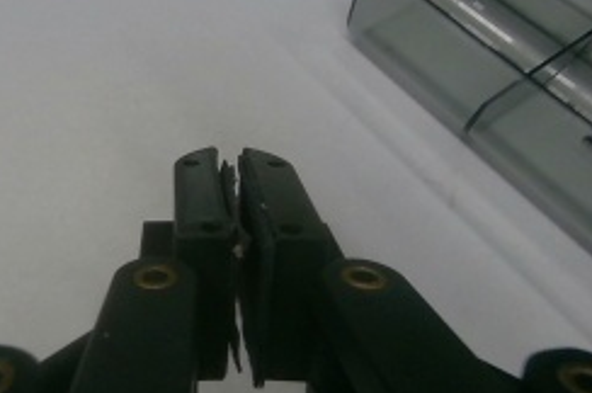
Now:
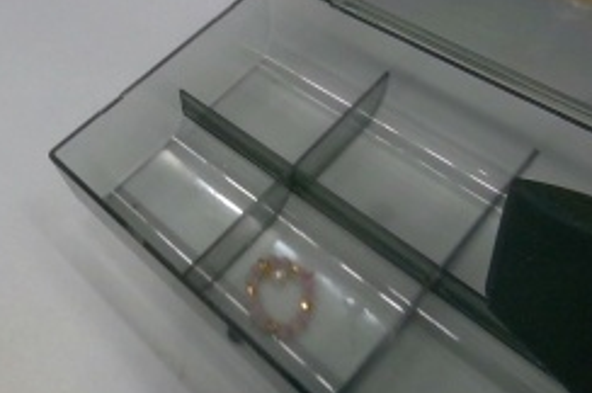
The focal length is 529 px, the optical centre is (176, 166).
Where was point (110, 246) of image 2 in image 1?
[366, 79]
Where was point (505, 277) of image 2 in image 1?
on the gripper
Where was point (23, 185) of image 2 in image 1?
[266, 10]
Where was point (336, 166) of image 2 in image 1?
out of view
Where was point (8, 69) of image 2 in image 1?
out of view
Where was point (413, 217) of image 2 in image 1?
out of view
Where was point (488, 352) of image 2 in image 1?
out of view
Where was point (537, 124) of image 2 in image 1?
out of view
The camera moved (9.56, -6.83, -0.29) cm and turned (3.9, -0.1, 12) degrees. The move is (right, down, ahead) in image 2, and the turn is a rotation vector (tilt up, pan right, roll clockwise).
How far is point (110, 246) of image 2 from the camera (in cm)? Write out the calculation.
In image 1: (366, 79)
Lens distortion: small
Corrected for the turn = (366, 79) rotated by (-3.9, 0.1, -12) degrees = (347, 78)
Shift in x = 347 - 110 = 237 px
Pixels from centre = 347 - 176 = 171 px
Depth = (focal length * move right - pixels from centre * move ahead) / shift = (529 * 9.56 - 171 * (-0.29)) / 237 = (5057.24 - (-49.59)) / 237 = 5106.83 / 237 = 21.5 cm
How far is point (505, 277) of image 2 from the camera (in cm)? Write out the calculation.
In image 1: it moves with the camera, so can't triangulate
Estimated depth ~ 8.6 cm
